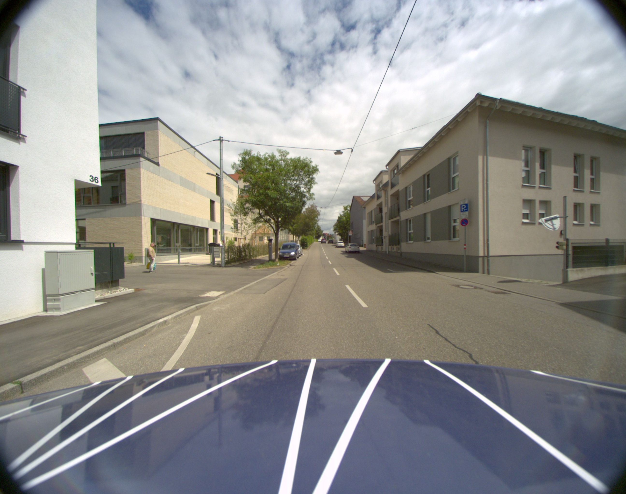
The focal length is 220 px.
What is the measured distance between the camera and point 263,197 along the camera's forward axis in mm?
13610

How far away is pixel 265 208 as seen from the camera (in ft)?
46.6

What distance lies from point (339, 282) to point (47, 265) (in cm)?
843

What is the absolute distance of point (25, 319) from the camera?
468 centimetres

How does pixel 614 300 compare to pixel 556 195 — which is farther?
pixel 556 195

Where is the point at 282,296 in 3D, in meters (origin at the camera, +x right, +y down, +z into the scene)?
(-1.07, 1.55, 7.31)

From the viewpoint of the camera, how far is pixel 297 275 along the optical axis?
469 inches

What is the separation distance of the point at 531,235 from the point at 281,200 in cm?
1457

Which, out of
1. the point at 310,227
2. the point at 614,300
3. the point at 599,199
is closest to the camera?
the point at 614,300

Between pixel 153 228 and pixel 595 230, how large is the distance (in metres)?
30.5

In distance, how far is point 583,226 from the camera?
1315cm

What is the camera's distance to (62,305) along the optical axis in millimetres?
4884

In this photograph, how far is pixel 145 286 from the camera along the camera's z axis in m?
9.07

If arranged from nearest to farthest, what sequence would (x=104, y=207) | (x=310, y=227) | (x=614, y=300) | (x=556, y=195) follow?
(x=614, y=300) → (x=556, y=195) → (x=104, y=207) → (x=310, y=227)

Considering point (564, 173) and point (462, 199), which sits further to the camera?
point (564, 173)

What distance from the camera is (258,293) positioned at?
310 inches

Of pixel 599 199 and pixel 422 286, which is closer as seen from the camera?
pixel 422 286

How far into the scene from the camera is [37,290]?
16.7 feet

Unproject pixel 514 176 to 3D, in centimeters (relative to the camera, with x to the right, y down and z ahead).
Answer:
(1040, -377, 1142)

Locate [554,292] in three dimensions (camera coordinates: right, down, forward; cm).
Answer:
(775, 140, 708)

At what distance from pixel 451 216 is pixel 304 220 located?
35104 mm

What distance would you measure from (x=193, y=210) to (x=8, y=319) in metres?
20.3

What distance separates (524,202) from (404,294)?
10.5m
